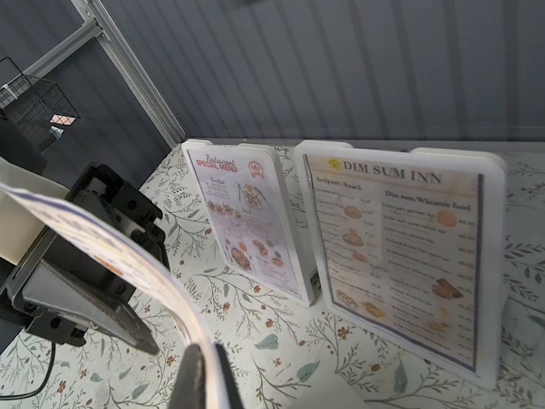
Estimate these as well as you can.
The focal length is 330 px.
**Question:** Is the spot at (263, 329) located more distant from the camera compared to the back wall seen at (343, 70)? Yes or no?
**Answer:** no

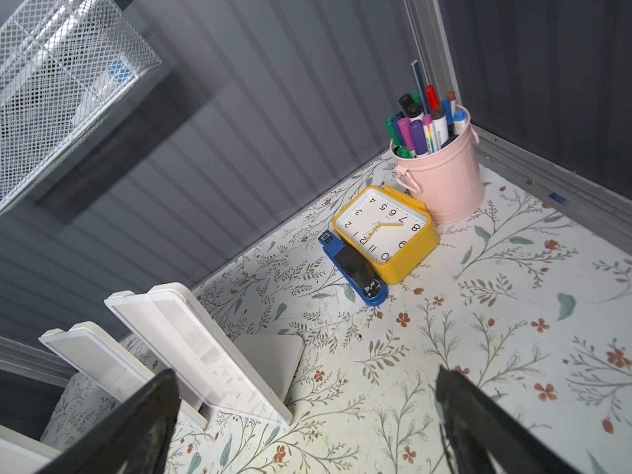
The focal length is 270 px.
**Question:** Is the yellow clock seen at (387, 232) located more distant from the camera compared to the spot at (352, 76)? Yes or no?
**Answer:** no

